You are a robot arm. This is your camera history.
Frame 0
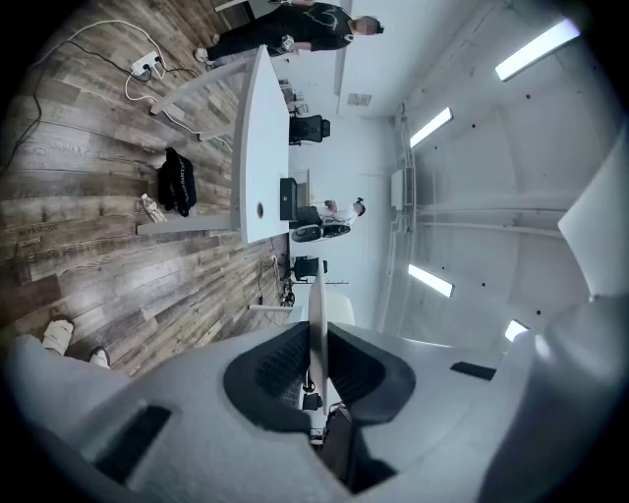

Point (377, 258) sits 372 centimeters from the camera.
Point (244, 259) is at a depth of 175 centimeters.
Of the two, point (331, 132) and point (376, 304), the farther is point (376, 304).
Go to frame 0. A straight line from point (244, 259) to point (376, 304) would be 373 centimeters long.
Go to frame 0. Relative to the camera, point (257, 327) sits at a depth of 202 centimeters.
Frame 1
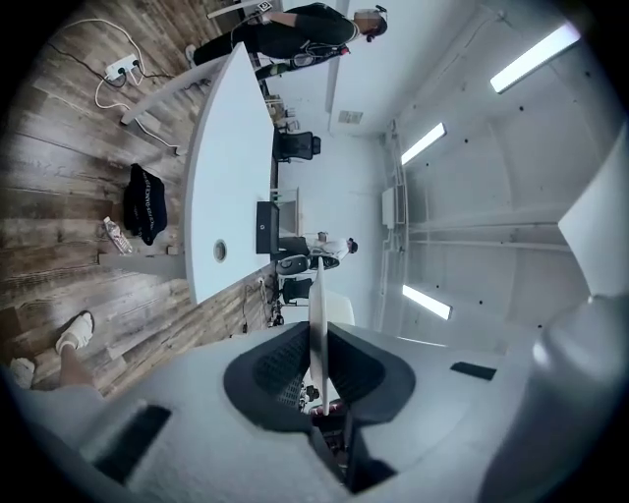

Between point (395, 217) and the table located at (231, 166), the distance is 321 centimeters.
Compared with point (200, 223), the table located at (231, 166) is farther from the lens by 11 centimeters.
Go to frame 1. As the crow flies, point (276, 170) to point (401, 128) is 311 centimeters.
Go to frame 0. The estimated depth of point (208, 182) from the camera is 107 centimeters.
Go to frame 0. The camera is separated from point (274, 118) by 58 centimeters.
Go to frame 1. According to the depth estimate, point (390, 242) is 307 centimeters from the camera.
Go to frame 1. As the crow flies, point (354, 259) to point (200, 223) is 354 centimeters.
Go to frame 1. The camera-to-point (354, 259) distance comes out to 358 centimeters.
